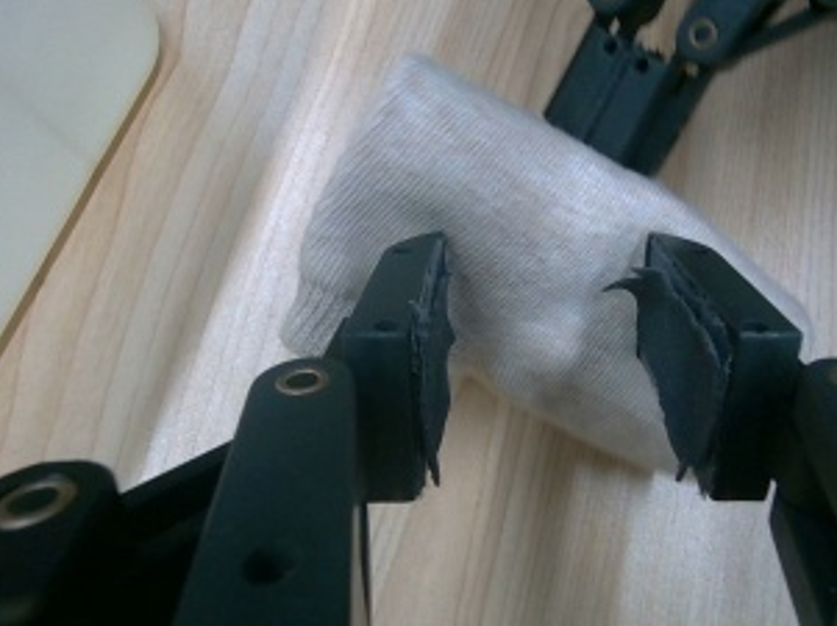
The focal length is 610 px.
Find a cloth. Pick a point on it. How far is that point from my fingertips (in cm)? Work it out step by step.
Where the fingertips would meet: at (530, 266), depth: about 10.8 cm
Cloth: at (460, 168), depth: about 8.6 cm
Ahead = object depth - fingertip depth = 8.6 - 10.8 = -2.2 cm
Right of the fingertips: about -1.1 cm
Down from the fingertips: about -1.3 cm
Straight-line distance = sqrt(ahead^2 + right^2 + down^2) = sqrt((-2.2)^2 + (-1.1)^2 + (-1.3)^2) = 2.8 cm
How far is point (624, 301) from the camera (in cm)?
9.4
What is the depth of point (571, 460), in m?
0.14
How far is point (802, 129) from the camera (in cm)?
16.3
